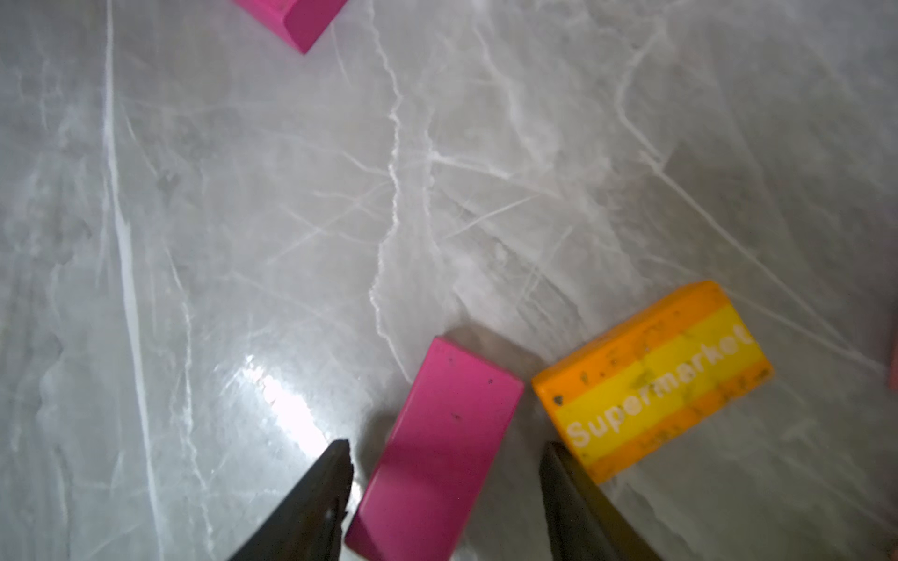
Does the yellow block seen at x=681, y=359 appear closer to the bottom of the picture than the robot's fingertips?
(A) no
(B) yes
(A)
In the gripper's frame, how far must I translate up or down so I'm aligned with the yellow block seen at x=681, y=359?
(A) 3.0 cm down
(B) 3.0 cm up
(B)
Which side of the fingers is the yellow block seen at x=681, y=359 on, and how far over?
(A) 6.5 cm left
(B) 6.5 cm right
(B)
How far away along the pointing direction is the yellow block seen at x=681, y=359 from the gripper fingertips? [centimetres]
0.7 cm
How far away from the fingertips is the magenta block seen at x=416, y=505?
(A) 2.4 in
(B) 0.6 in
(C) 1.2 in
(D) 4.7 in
(B)
